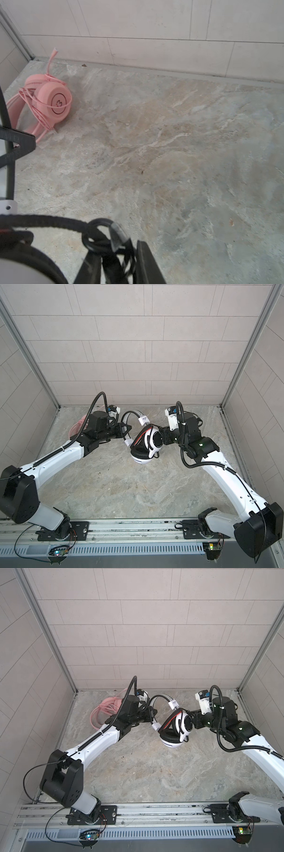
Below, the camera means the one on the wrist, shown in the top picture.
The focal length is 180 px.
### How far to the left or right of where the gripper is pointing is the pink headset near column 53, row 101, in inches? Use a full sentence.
Seen from the wrist camera, the pink headset near column 53, row 101 is offset from the fingertips by 6.2 inches to the left.

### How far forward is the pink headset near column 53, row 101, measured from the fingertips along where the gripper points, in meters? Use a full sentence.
Along the gripper's pointing direction, the pink headset near column 53, row 101 lies ahead of the fingertips by 0.409 meters.

